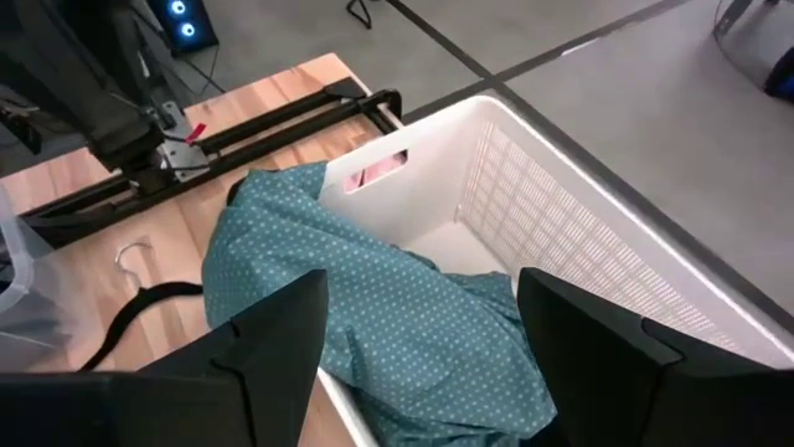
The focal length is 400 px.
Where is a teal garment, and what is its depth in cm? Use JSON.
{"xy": [428, 353], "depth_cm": 31.1}
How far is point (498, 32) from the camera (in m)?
2.229
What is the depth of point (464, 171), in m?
0.525
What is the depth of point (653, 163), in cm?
177.2
